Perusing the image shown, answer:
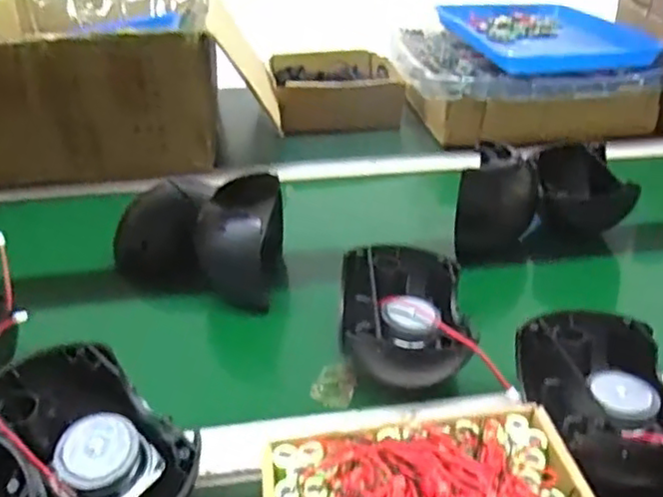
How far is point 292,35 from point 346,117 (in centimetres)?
72.3

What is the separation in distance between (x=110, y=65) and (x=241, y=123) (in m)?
0.41

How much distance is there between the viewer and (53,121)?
0.77 m

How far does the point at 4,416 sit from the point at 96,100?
0.47 metres

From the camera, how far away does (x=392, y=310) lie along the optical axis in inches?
18.32

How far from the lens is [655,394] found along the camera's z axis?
1.277 feet

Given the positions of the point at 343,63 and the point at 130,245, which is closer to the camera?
the point at 130,245

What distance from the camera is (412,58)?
0.94m

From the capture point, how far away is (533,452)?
0.35 m

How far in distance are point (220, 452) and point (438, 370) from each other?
153 millimetres

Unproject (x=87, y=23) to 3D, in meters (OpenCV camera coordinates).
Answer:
(-0.399, -0.369, 1.100)

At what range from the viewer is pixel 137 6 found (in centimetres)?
110.4

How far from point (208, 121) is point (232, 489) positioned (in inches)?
19.95

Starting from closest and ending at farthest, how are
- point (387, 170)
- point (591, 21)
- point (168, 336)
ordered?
point (168, 336) → point (387, 170) → point (591, 21)

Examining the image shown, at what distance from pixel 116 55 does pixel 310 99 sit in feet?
0.88

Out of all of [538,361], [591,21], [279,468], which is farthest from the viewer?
[591,21]

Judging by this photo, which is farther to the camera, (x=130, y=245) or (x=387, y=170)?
(x=387, y=170)

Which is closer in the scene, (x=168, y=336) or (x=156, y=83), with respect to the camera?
(x=168, y=336)

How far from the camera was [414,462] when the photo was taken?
32.1 centimetres

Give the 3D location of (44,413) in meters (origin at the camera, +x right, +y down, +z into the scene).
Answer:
(-0.170, 0.098, 0.400)

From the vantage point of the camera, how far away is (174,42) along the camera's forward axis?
757 millimetres

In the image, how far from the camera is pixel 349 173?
0.85m

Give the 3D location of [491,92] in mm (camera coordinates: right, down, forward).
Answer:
(205, -200, 827)
